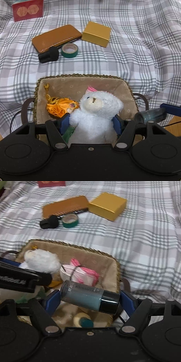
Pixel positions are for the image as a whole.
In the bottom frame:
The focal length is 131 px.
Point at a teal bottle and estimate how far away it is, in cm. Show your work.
Position in the image: (88, 297)
Opposite edges: (60, 290), (118, 305)
Span in the image = √((118 − 60)² + (305 − 290)²) = 60 px
Real span ≈ 6.2 cm
Distance from the camera = focal length × real span ÷ span in the image = 131 × 6.2 ÷ 60 = 13.5 cm
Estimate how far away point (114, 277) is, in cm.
26.2
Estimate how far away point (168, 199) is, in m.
0.365
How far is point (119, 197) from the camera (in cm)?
35.7
